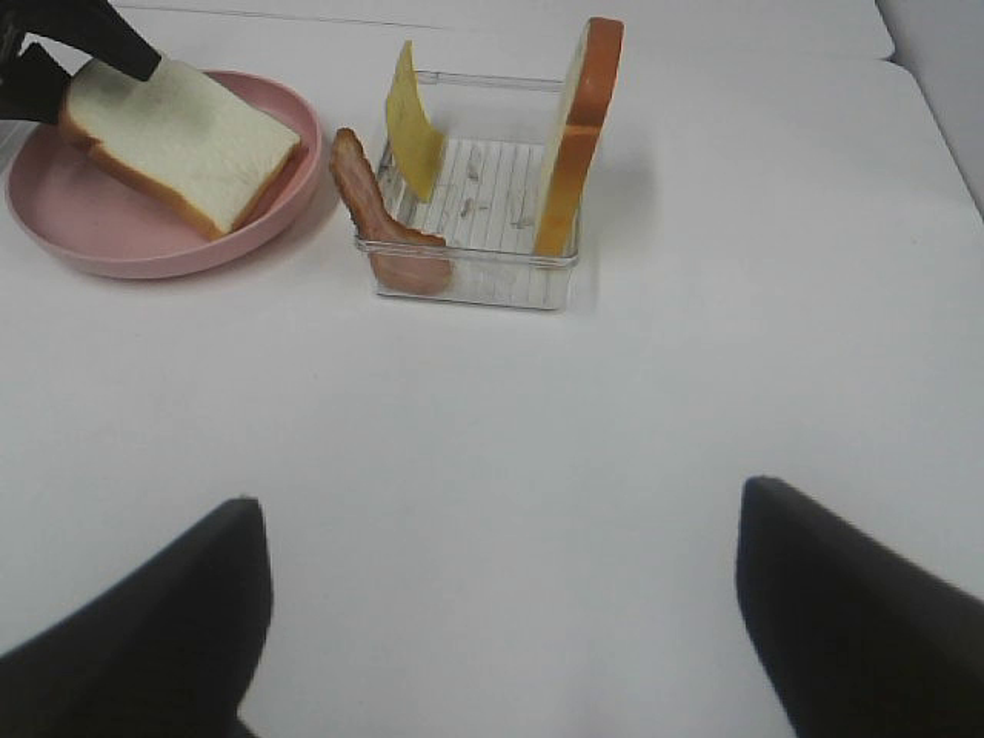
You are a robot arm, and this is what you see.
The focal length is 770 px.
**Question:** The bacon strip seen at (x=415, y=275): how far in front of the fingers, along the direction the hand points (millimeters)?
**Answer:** 346

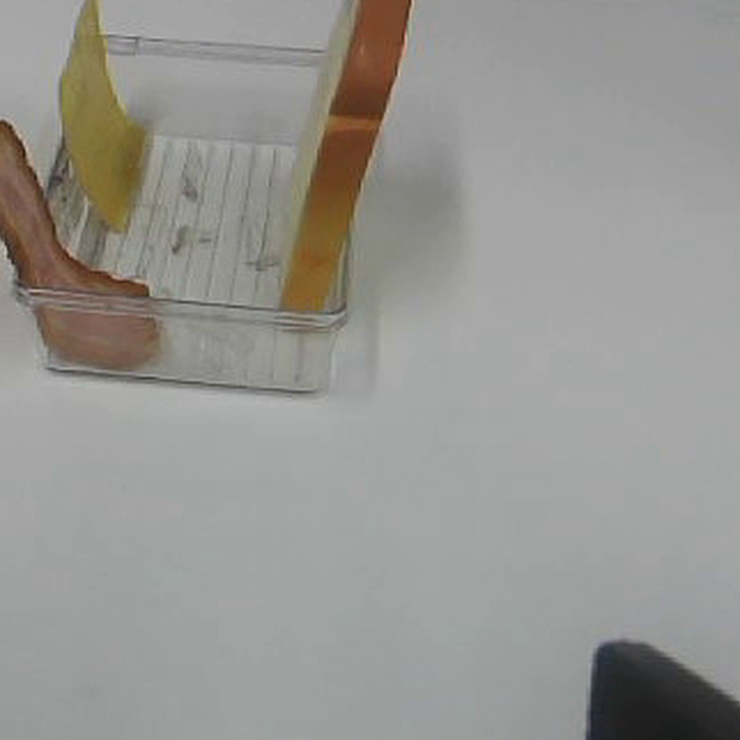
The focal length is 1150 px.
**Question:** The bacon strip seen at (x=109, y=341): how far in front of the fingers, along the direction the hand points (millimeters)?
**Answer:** 346

